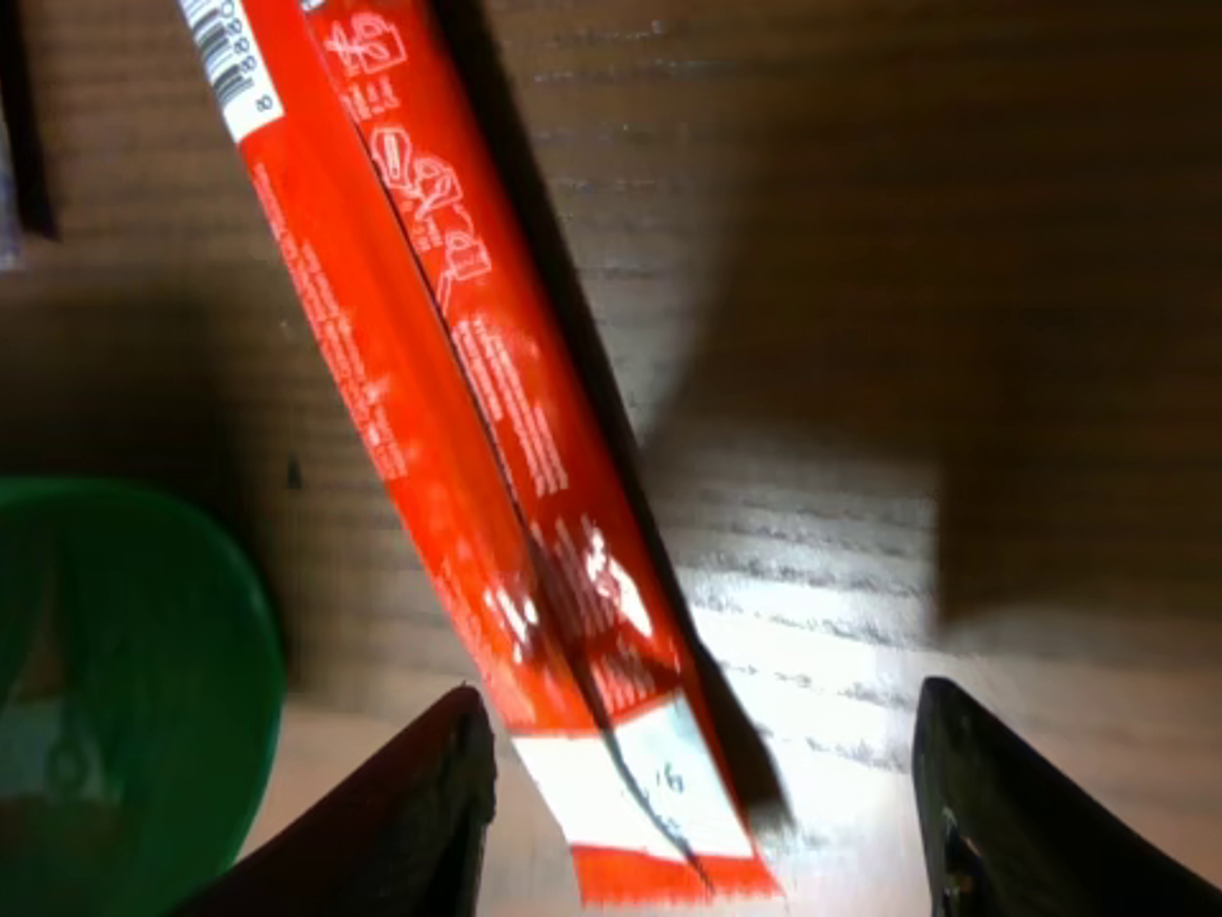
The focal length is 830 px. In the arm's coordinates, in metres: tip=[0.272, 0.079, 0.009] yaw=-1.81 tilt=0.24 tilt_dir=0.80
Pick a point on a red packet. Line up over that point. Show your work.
Red packet: at (342, 98)
Going straight down, the gripper lands at: (714, 671)
Gap right in the picture ≈ -0.040 m
Gap up in the picture ≈ 0.072 m
Picture right, in the arm's axes = (cos(yaw), sin(yaw)) = (cos(-1.81), sin(-1.81)) = (-0.237, -0.972)
Picture up, in the arm's axes = (-sin(yaw), cos(yaw)) = (0.972, -0.237)
Move = gap right · picture right + gap up · picture up = -0.040 · (-0.237, -0.972) + 0.072 · (0.972, -0.237) = (0.079, 0.022) m
Target = tip + move = (0.272, 0.079) + (0.079, 0.022) = (0.351, 0.101) m
Length of the move = √(0.079² + 0.022²) = 0.082 m
Lined up already (within 0.02 m)? 0.082 ≥ 0.02, so no
